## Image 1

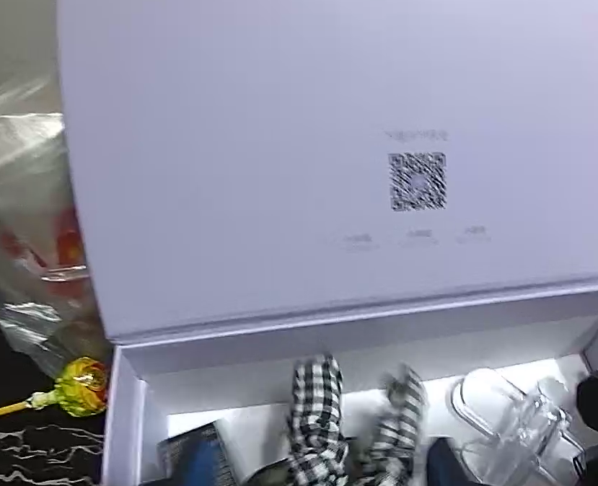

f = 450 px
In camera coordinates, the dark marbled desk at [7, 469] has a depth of 164 millimeters.
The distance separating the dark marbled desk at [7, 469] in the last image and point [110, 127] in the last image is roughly 171 millimeters.
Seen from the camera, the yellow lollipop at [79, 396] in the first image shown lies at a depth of 173 millimeters.
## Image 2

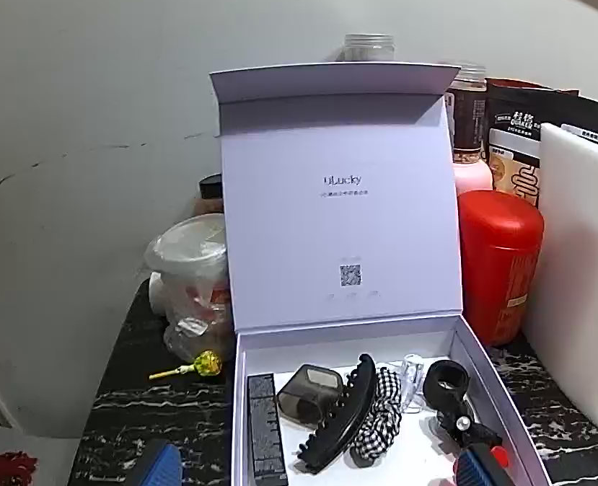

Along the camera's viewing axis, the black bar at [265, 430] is 343 millimeters out.
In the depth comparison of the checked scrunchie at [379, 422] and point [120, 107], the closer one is the checked scrunchie at [379, 422].
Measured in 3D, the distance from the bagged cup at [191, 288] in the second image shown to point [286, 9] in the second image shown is 354 millimeters.
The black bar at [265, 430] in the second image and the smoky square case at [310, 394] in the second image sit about 50 millimeters from each other.
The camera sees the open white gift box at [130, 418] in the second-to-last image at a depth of 141 millimeters.
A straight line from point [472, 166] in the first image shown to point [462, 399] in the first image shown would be 104 millimeters long.
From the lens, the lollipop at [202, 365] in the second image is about 425 millimeters away.
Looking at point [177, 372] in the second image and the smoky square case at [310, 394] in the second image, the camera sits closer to the smoky square case at [310, 394] in the second image.
